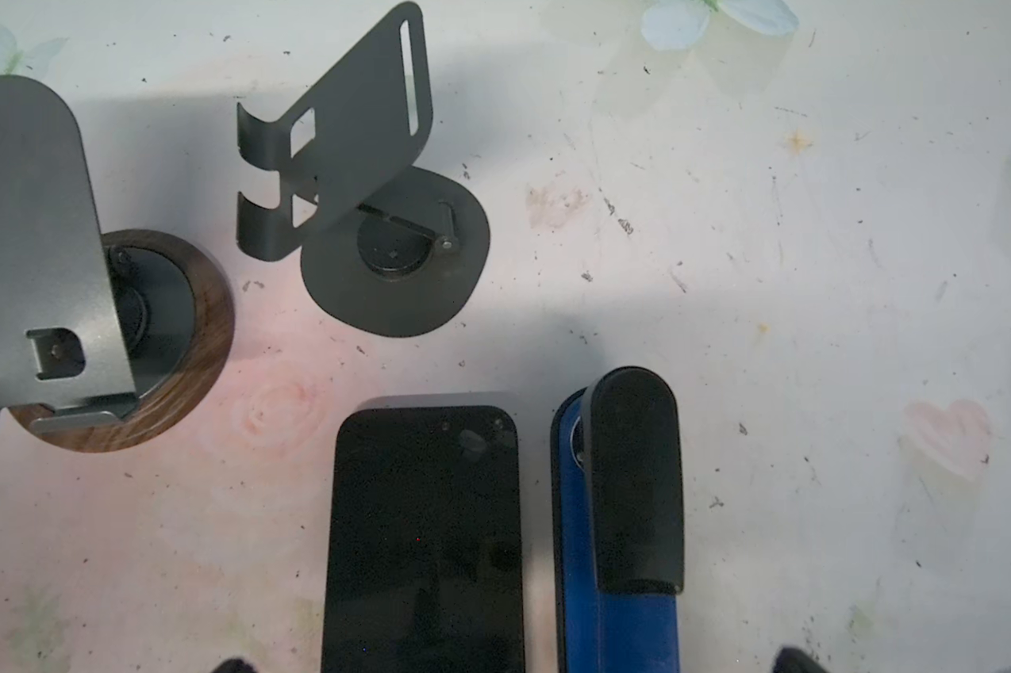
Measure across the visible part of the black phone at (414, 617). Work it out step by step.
Real span: about 7.1 cm
Edge pixels: (324, 617), (522, 617)
Apparent span = 522 - 324 = 198 px
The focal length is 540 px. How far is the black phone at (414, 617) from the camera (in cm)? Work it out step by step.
Depth = focal length * real span / apparent span = 540 * 7.1 / 198 = 19.4 cm
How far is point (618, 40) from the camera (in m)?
0.294
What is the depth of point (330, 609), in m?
0.193
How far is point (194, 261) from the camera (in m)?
0.237
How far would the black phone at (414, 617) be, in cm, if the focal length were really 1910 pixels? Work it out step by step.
Depth = focal length * real span / apparent span = 1910 * 7.1 / 198 = 68.5 cm
